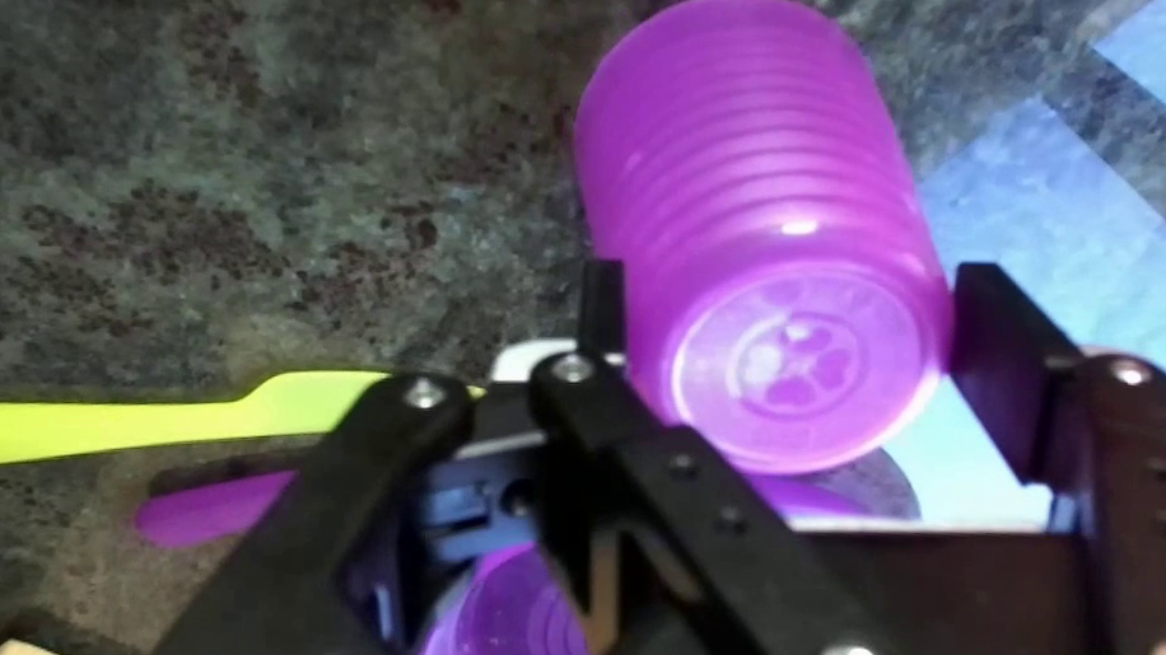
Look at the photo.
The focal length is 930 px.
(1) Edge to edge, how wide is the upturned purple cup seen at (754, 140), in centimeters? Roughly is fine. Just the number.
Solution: 5
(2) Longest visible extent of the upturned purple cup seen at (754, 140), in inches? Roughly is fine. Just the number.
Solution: 4
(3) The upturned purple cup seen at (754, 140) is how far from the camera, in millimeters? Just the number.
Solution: 162
